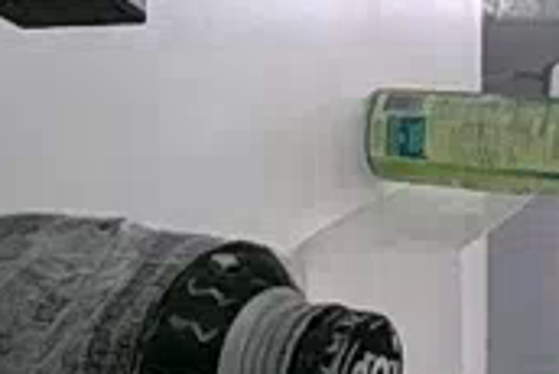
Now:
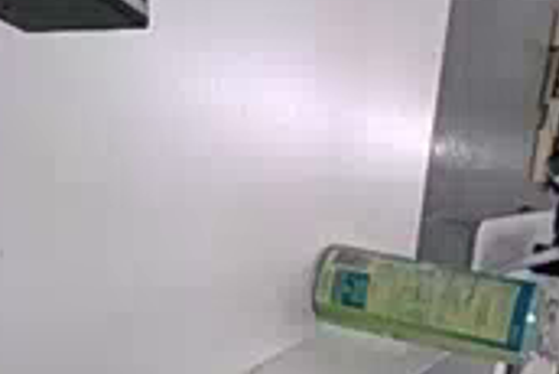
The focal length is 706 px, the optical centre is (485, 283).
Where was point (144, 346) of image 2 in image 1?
[175, 220]
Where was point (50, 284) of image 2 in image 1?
[38, 154]
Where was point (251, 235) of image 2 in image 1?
[280, 84]
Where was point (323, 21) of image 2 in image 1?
out of view
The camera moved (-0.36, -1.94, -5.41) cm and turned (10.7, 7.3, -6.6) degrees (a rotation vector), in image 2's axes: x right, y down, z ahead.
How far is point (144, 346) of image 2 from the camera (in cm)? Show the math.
Same point in image 1: (175, 220)
Lens distortion: small
With the camera's turn undone = (175, 220) rotated by (-10.7, -7.3, 6.6) degrees = (65, 309)
Shift in x = 65 - 144 = -79 px
Pixels from centre = 65 - 485 = -420 px
Depth = (focal length * move right - pixels from centre * move ahead) / shift = (706 * (-0.36) - (-420) * (-5.41)) / (-79) = (-254.16 - 2272.2) / (-79) = -2526.36 / (-79) = 32.0 cm
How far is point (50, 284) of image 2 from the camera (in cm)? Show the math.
Same point in image 1: (38, 154)
Lens distortion: small
With the camera's turn undone = (38, 154) rotated by (-10.7, -7.3, 6.6) degrees = (-74, 222)
Shift in x = -74 - 50 = -124 px
Pixels from centre = -74 - 485 = -559 px
Depth = (focal length * move right - pixels from centre * move ahead) / shift = (706 * (-0.36) - (-559) * (-5.41)) / (-124) = (-254.16 - 3024.19) / (-124) = -3278.35 / (-124) = 26.4 cm
